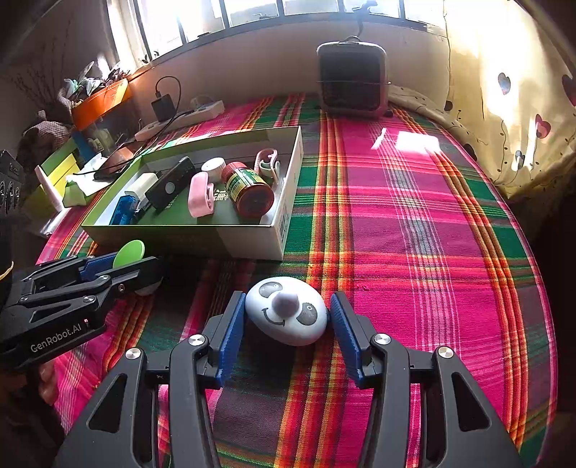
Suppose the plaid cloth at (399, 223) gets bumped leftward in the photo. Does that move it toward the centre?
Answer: Yes
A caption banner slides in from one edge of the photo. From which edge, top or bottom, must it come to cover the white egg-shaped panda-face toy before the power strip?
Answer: Bottom
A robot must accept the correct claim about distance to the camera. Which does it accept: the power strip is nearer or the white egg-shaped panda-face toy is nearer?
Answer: The white egg-shaped panda-face toy is nearer
